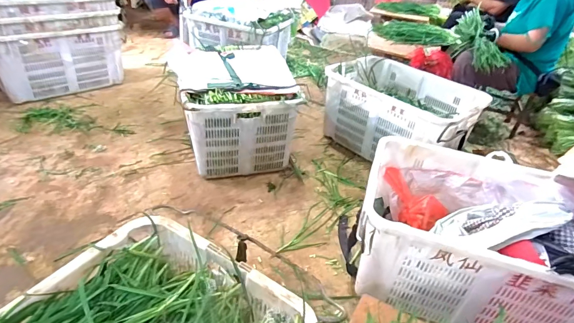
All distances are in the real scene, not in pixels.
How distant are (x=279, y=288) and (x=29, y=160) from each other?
4.358 ft

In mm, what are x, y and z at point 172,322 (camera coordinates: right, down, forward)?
(-214, 300, 660)

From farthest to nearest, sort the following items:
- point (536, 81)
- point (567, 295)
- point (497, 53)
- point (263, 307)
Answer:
point (536, 81), point (497, 53), point (567, 295), point (263, 307)

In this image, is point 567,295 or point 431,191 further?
point 431,191

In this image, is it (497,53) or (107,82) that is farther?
(107,82)

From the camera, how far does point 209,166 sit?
142.5 centimetres

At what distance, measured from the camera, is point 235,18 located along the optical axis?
7.616ft

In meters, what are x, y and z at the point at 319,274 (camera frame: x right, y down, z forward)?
(0.104, 0.358, 1.117)

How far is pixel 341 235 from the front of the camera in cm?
130.2

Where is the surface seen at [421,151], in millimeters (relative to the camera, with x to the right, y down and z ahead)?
(462, -33, 1208)

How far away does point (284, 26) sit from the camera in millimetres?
2390

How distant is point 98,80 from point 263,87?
4.098ft

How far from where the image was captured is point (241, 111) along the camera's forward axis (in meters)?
1.308

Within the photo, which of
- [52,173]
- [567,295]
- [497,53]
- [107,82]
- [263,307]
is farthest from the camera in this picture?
[107,82]

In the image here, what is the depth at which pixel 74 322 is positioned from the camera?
2.052 ft

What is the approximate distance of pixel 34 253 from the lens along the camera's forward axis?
106.7 centimetres

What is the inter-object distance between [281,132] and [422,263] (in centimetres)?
75.4

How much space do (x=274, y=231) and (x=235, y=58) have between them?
0.805 meters

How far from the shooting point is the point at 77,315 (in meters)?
0.639

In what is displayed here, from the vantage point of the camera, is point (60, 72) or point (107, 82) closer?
point (60, 72)

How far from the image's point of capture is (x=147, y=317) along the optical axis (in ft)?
2.079

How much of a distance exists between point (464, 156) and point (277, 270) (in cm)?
72.2

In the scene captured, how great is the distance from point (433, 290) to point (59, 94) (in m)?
2.045
